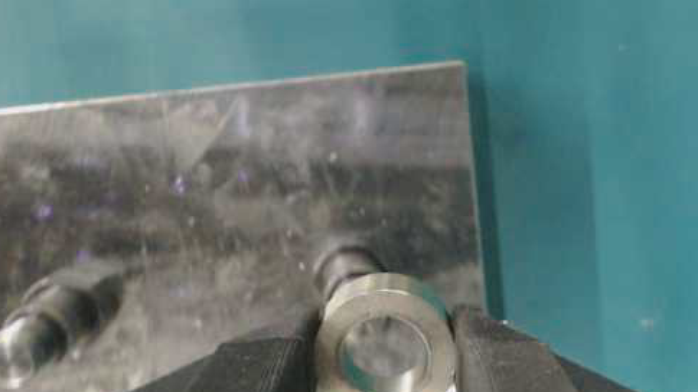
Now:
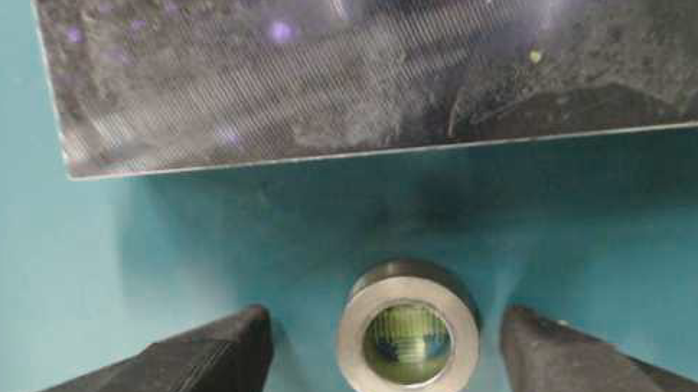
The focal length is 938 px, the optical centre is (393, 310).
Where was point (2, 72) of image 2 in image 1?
out of view
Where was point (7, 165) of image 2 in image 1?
out of view
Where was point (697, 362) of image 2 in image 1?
out of view
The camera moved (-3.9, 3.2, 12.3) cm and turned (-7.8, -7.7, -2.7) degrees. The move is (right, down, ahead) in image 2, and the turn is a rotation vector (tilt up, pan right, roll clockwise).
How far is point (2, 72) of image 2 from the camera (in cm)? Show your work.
Same point in image 1: out of view, so can't triangulate
Estimated depth ~ 15.6 cm
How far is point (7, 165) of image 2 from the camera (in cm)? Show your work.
Same point in image 1: out of view, so can't triangulate
Estimated depth ~ 16.1 cm
